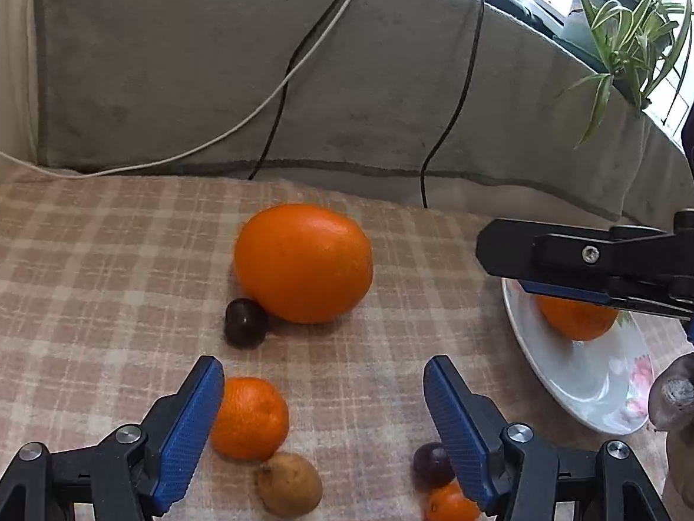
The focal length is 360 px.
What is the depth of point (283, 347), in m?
0.20
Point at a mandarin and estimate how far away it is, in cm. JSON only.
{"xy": [249, 416], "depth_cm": 13.6}
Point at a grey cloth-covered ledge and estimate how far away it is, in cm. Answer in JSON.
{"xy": [271, 70], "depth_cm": 24.2}
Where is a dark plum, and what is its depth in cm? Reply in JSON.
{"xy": [246, 322], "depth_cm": 18.2}
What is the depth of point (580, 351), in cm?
24.1
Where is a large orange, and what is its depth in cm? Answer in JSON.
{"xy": [302, 261], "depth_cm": 17.5}
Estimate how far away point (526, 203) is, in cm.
36.9
